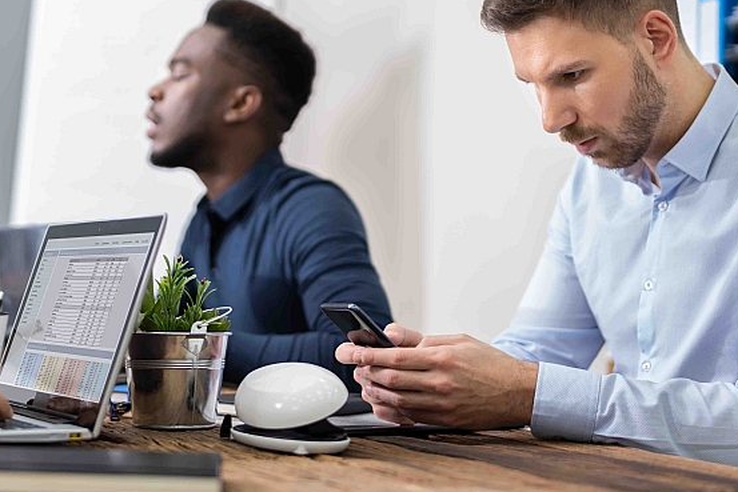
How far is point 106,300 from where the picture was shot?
1146mm

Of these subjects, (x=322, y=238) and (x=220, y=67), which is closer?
(x=322, y=238)

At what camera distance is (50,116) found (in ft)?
11.6

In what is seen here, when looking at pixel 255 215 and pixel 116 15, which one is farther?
pixel 116 15

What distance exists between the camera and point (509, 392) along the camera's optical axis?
1.20 metres

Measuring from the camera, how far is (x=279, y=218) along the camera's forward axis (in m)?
2.31

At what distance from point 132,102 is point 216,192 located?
3.50ft

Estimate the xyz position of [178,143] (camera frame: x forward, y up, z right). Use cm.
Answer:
(267, 26, -48)

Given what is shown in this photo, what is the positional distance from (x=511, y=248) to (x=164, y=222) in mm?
1982

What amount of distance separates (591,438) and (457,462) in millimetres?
253

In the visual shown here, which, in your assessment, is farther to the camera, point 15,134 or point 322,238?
point 15,134

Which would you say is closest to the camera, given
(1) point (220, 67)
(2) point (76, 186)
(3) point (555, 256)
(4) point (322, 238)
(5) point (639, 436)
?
(5) point (639, 436)

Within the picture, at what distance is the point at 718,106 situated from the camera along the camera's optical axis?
4.90 feet

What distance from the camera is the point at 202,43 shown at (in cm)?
277

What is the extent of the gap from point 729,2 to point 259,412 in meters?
1.70

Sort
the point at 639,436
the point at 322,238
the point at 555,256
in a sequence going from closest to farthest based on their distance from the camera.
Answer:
the point at 639,436, the point at 555,256, the point at 322,238

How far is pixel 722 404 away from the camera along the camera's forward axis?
1.18 m

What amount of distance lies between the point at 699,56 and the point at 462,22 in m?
0.96

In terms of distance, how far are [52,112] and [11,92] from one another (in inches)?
16.1

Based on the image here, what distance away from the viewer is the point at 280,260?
2.26 m

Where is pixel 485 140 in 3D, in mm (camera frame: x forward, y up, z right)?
(3080, 304, 333)

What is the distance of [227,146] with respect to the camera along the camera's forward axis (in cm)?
265

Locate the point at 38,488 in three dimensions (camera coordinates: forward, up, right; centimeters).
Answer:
(73, -17, -23)
